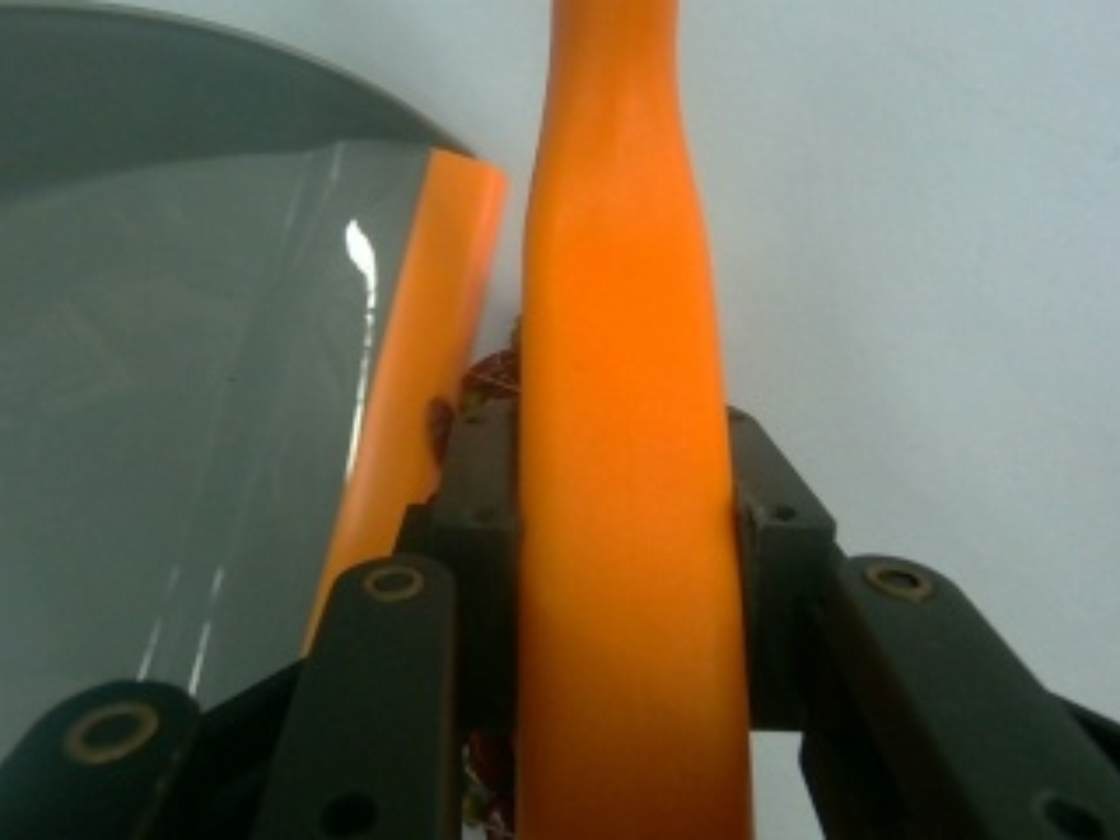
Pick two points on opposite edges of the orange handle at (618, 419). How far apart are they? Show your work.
True span ≈ 2.2 cm
Edges: (523, 419), (722, 419)
Apparent span = 722 - 523 = 199 px
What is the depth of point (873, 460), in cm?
15.0
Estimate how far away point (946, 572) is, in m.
0.144
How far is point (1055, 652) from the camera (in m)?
0.141
